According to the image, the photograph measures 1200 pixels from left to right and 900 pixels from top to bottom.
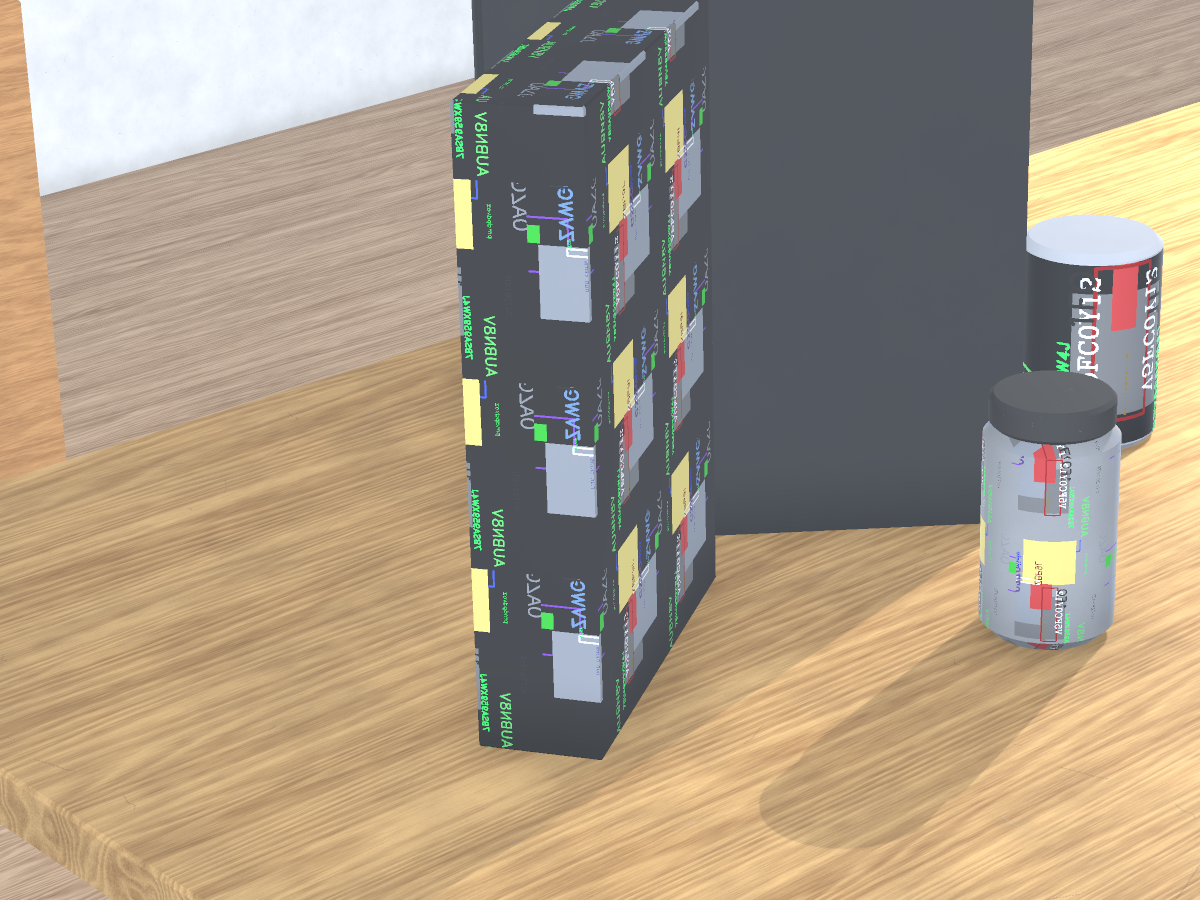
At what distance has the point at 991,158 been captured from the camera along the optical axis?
1453 millimetres

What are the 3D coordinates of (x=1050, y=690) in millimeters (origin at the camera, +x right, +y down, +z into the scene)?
(200, 107, 1354)

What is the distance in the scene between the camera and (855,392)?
1495 mm

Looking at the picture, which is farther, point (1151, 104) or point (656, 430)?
point (1151, 104)

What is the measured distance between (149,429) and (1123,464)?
2.13 metres

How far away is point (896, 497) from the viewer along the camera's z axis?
151.7 centimetres

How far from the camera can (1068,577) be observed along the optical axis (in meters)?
1.37

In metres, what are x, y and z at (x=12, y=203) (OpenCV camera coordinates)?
(-0.568, -0.238, 2.947)

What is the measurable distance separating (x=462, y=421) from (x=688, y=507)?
0.29m

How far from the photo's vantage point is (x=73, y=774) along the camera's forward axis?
51.36 inches

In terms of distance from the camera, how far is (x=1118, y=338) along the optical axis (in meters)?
1.58

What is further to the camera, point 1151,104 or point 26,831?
point 1151,104

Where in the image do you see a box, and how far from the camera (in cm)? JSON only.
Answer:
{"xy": [586, 364], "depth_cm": 123.5}

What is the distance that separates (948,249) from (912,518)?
142 mm

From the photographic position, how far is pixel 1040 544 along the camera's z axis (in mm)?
1365

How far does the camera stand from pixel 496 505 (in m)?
1.27

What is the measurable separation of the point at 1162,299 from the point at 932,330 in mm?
383

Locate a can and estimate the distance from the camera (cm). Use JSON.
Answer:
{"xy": [1097, 309], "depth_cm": 157.2}

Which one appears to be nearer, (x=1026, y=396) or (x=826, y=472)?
(x=1026, y=396)
